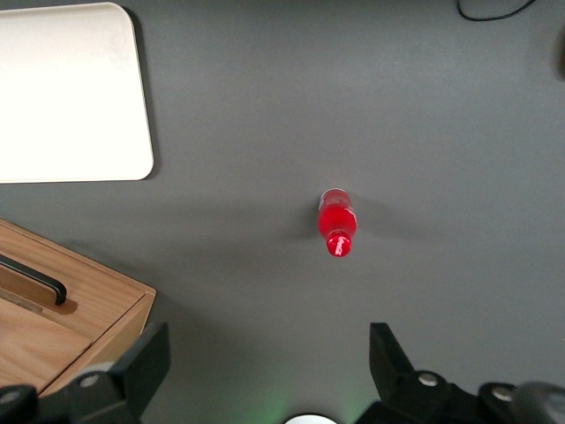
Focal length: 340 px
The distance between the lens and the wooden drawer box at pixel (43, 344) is 45 cm.
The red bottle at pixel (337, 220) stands 19 cm high.
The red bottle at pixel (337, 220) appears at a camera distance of 43 cm.
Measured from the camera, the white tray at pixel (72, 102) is 56 cm away.
